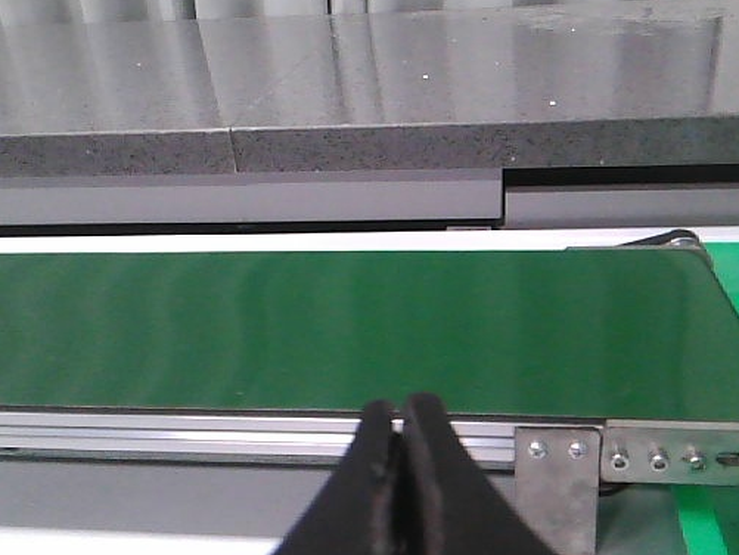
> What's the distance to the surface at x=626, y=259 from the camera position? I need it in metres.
0.404 m
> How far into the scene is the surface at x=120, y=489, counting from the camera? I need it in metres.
0.377 m
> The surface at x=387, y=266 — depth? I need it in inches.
16.4 in
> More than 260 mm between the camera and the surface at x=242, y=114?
Yes
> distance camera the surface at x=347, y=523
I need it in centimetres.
7.9 cm
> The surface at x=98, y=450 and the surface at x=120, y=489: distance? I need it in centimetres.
5.9 cm
